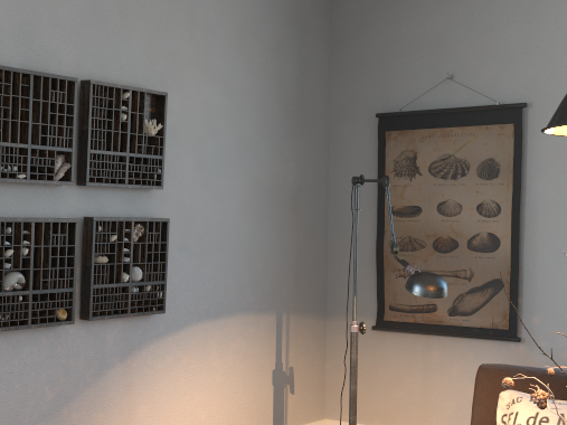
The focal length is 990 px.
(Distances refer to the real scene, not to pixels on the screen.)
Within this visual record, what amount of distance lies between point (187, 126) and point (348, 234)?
132 centimetres

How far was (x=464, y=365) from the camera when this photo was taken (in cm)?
504

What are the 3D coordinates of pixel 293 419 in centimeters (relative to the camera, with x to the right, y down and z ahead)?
(5, 110, 522)

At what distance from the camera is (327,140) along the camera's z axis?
5.48m

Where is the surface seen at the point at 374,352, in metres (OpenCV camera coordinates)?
(0.48, 0.75, 5.32)

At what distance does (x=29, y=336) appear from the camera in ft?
12.1

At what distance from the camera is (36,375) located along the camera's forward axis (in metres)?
3.72

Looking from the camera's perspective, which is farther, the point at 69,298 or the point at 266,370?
the point at 266,370

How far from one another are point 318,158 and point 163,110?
4.47 feet

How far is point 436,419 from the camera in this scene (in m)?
5.12

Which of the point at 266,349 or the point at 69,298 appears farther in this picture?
the point at 266,349

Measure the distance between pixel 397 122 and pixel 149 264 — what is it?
1.70m

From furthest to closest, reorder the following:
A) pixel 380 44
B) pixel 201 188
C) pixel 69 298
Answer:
pixel 380 44
pixel 201 188
pixel 69 298

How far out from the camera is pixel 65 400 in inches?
151

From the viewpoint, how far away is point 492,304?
494 cm

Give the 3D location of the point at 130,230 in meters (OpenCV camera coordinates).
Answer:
(-0.63, 0.08, 4.07)

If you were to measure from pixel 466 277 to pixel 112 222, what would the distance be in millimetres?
1909

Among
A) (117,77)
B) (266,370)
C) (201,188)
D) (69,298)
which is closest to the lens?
(69,298)

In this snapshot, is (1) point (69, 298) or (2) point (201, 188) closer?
(1) point (69, 298)

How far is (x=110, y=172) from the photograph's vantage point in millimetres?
3983

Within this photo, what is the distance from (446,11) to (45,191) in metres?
2.39

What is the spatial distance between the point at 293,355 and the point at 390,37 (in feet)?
5.68

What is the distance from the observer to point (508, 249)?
4897 millimetres
